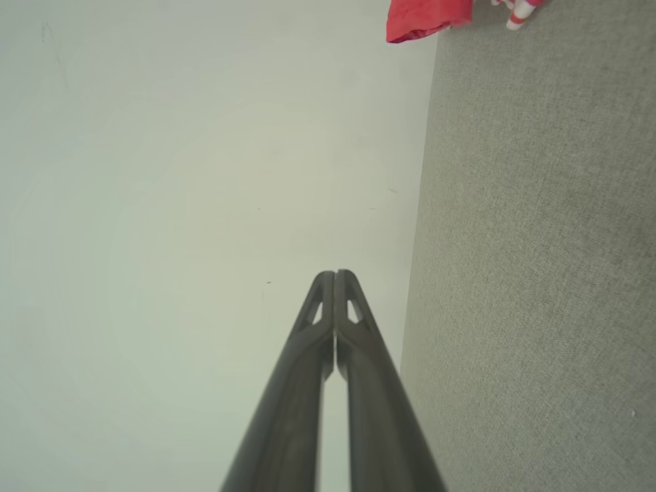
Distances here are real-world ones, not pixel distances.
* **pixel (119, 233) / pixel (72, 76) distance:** 0.264 m
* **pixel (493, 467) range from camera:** 0.256 m
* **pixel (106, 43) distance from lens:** 0.488 m
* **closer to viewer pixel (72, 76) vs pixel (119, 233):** pixel (72, 76)
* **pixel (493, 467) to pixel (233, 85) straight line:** 0.561 m
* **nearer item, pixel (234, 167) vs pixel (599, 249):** pixel (599, 249)
